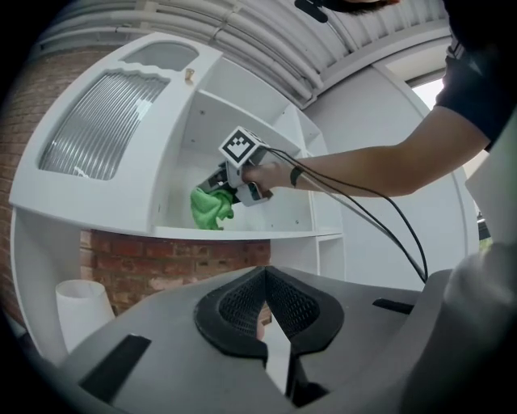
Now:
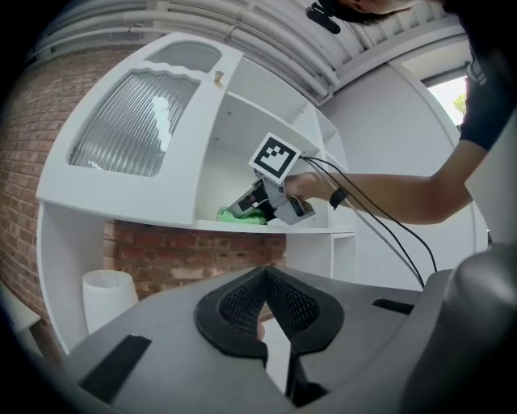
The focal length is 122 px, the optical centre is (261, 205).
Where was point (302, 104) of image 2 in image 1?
[284, 105]
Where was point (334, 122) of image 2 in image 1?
[318, 124]
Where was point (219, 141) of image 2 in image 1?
[195, 142]
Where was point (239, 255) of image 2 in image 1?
[221, 263]
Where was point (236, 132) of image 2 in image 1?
[212, 132]
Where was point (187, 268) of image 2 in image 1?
[166, 278]
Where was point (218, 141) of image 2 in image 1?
[195, 142]
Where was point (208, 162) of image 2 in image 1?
[184, 165]
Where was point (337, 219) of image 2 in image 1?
[321, 221]
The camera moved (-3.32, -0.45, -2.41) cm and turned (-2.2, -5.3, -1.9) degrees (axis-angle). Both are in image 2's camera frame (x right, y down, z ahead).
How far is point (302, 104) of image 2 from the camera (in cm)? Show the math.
Match in image 1: (284, 105)
Lens distortion: too large to triangulate
Estimated depth: about 51.9 cm
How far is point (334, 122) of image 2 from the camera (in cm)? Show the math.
Match in image 1: (318, 124)
Lens distortion: too large to triangulate
Estimated depth: about 100.5 cm
